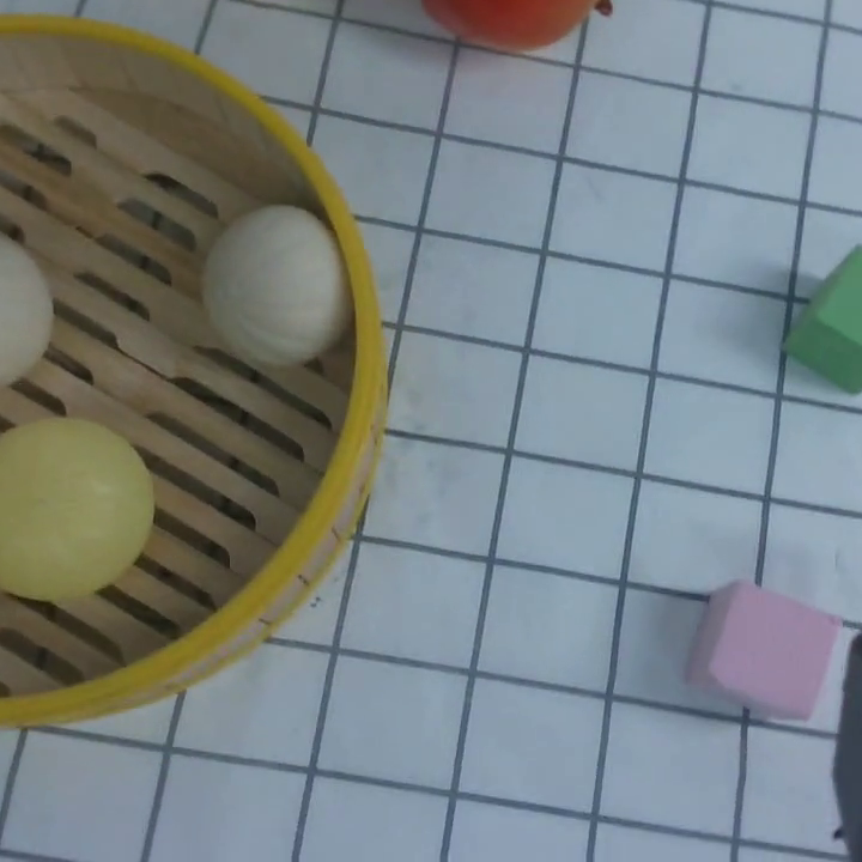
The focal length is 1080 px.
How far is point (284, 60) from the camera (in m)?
0.425
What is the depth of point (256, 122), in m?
0.353
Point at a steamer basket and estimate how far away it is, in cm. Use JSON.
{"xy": [47, 129], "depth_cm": 38.4}
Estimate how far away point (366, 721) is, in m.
0.372
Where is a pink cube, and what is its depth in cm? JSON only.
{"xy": [765, 638], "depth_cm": 35.2}
